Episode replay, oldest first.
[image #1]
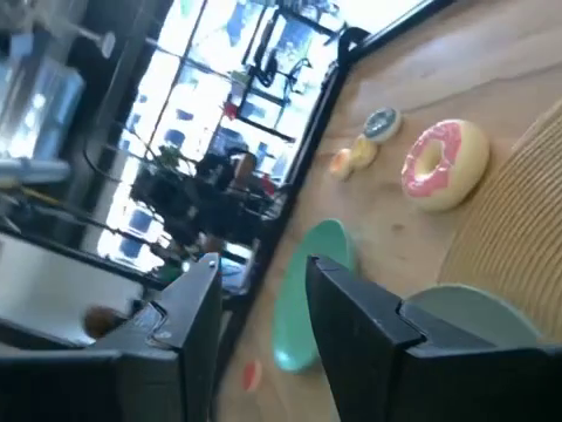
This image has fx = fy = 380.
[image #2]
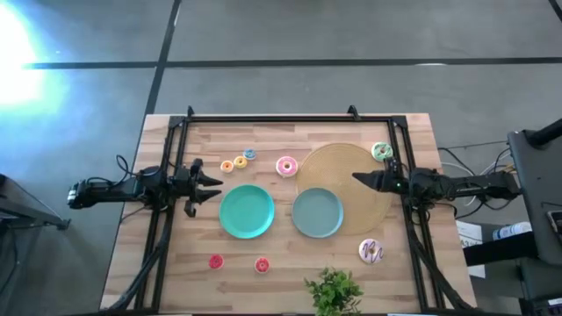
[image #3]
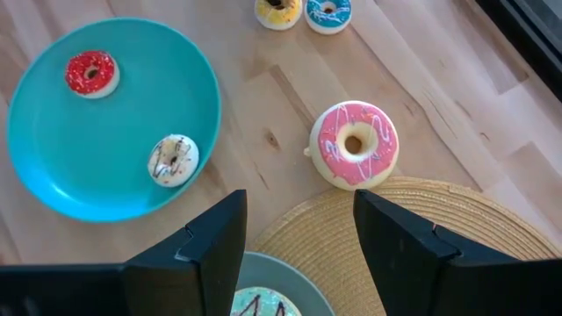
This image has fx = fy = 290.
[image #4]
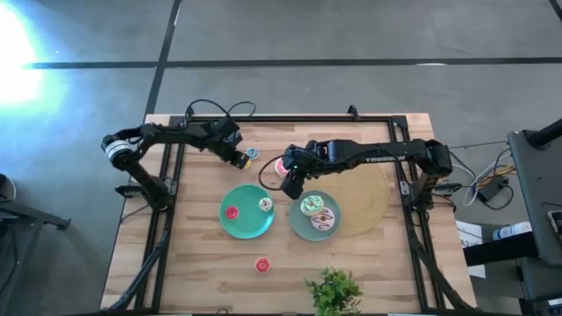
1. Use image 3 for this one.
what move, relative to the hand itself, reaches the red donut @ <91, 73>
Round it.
0.20 m to the left, 0.04 m up, 0.20 m forward.
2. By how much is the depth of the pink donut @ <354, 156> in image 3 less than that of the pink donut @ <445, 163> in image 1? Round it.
0.05 m.
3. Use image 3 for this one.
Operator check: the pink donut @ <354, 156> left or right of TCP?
Right.
